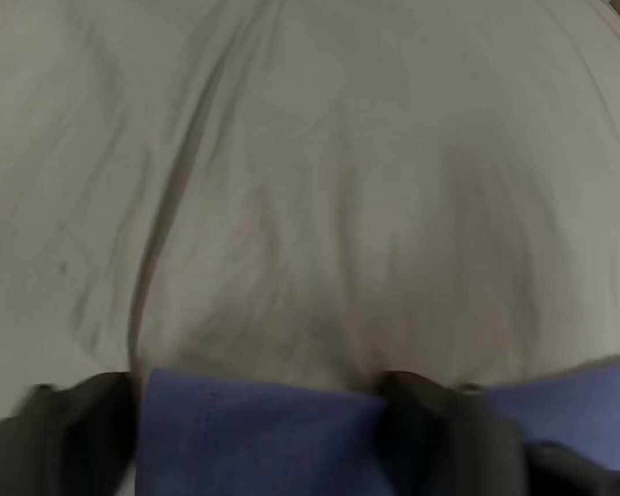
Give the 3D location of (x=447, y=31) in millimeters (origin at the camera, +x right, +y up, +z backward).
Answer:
(100, 143, -180)

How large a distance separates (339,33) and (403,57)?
0.127ft

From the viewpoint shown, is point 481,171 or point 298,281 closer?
point 298,281

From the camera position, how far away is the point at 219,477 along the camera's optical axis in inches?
3.28

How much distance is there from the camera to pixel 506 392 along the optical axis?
0.105m

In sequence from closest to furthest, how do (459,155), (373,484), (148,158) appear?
(373,484) < (148,158) < (459,155)

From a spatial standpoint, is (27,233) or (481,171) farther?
(481,171)

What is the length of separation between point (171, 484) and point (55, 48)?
24.7 centimetres

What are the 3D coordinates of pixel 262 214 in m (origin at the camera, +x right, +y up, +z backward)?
(-0.017, 0.012, -0.116)

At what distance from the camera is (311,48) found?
0.153m

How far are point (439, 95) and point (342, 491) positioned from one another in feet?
0.587

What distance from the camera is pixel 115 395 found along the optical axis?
0.087 meters

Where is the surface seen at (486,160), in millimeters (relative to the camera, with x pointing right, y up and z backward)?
(86, 41, -141)

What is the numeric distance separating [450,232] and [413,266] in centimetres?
2.3

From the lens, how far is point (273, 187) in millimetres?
121

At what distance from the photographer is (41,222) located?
0.103 meters

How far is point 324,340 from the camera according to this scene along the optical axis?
0.105m

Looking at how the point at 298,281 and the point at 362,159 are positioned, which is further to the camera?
the point at 362,159

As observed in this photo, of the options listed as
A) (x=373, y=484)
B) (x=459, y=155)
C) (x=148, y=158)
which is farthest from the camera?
(x=459, y=155)

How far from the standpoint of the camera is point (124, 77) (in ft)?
0.436

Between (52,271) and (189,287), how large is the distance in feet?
0.188

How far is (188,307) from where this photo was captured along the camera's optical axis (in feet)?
0.335

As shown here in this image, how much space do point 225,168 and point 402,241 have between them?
0.239 feet
